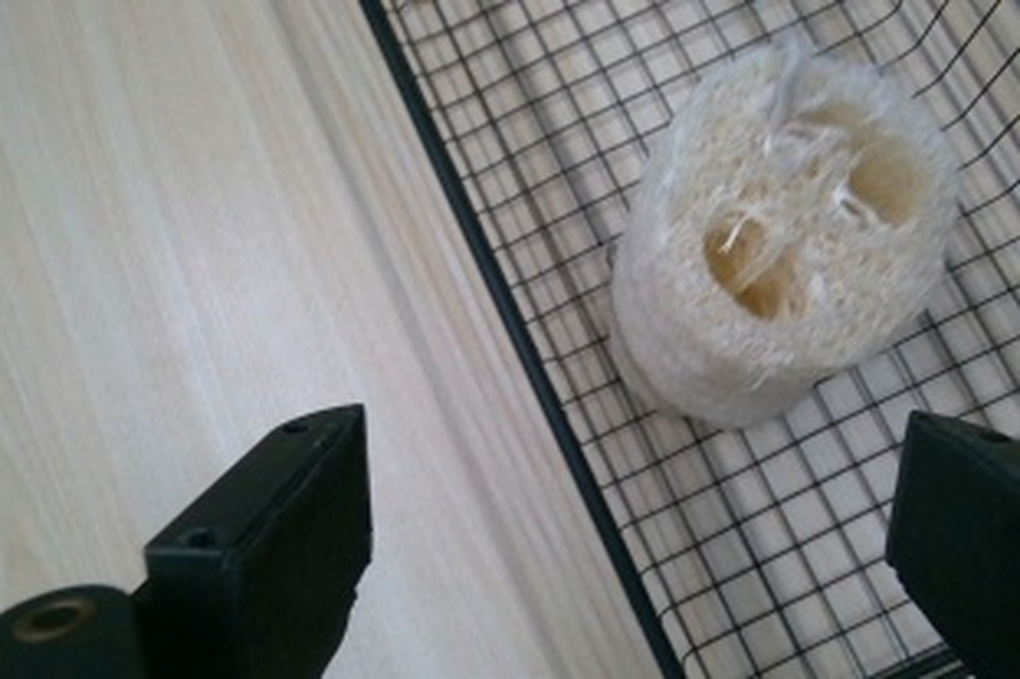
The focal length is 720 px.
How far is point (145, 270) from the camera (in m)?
0.229
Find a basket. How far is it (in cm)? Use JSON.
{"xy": [1015, 408], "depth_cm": 20.4}
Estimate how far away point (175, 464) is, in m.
0.219
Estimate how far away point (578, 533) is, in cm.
20.8
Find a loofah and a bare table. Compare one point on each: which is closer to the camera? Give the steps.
Loofah: pixel (785, 231), depth ≈ 13.3 cm
Bare table: pixel (60, 247), depth ≈ 23.2 cm
Compare the depths: 13.3 < 23.2
Closer to the camera: loofah
